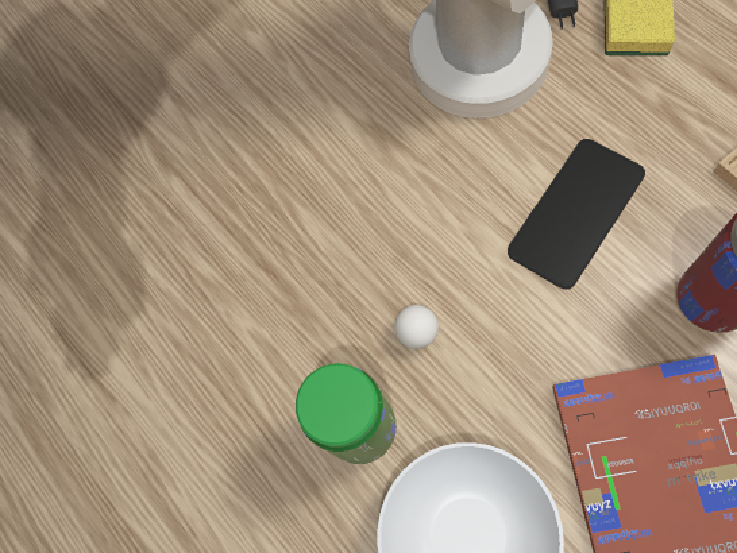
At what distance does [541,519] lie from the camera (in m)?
0.573

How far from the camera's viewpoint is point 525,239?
2.201ft

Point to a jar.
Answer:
(346, 413)

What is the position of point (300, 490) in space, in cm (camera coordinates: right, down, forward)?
(-6.0, 18.8, 63.0)

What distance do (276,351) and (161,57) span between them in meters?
0.369

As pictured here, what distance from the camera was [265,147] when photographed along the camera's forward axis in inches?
29.51

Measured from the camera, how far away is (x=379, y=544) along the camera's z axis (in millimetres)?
566

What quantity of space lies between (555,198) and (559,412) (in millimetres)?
203

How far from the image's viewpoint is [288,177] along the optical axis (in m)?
0.734

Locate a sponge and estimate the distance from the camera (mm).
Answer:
[639,10], 718 mm

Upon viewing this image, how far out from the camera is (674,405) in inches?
23.59

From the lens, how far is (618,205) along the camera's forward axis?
670 millimetres

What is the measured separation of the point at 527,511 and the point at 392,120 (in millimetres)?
402

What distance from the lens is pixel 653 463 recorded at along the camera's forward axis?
0.586m

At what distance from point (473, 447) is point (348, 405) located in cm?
13.0

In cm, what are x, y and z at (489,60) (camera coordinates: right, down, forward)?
(11.5, -20.7, 68.4)
